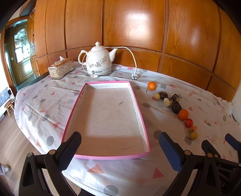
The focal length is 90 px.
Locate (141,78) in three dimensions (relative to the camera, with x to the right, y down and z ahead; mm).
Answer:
(118, -146, 484)

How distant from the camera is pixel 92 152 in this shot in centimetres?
18.0

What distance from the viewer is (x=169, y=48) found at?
0.40 meters

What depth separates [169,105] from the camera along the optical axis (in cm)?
31.0

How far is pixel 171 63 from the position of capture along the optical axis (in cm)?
44.9

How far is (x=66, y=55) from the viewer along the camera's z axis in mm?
639

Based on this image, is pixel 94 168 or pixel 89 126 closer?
pixel 94 168

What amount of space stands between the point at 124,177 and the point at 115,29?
66.7 cm

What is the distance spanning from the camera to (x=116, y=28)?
16.51 inches

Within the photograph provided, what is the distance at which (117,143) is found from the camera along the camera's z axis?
0.20 meters

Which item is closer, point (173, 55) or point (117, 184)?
point (117, 184)

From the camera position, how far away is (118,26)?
410 millimetres

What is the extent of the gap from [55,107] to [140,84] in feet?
1.23

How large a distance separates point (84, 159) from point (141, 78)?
1.519 feet

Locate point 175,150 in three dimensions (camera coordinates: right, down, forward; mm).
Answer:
(51, 42, 66)

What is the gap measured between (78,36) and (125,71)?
46.9 cm
